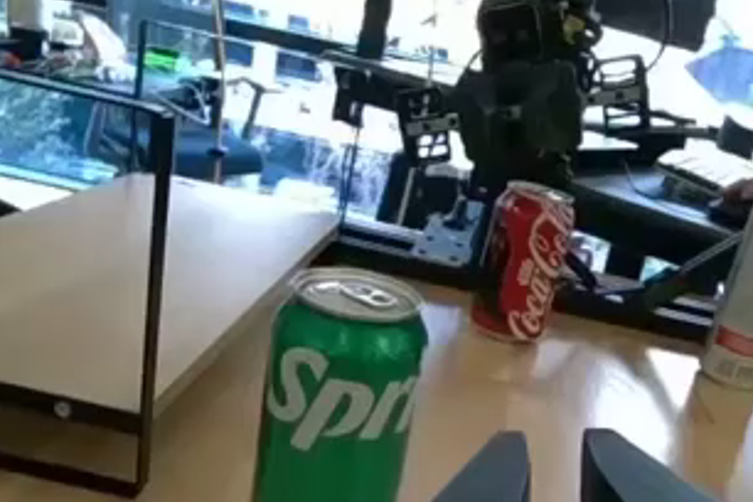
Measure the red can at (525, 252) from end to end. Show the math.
Physical size ≈ 12.2 cm
Edges: (504, 337), (541, 189)
Size in the image = √((541 − 504)² + (337 − 189)²) = 153 px
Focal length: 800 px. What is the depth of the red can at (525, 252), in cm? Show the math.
Distance from the camera = focal length × physical size ÷ size in the image = 800 × 12.2 ÷ 153 = 63.8 cm
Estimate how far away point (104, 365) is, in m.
0.388
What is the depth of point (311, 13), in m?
2.958
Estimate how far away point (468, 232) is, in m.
0.839
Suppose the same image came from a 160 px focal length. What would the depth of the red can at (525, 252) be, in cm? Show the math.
Distance from the camera = focal length × physical size ÷ size in the image = 160 × 12.2 ÷ 153 = 12.8 cm
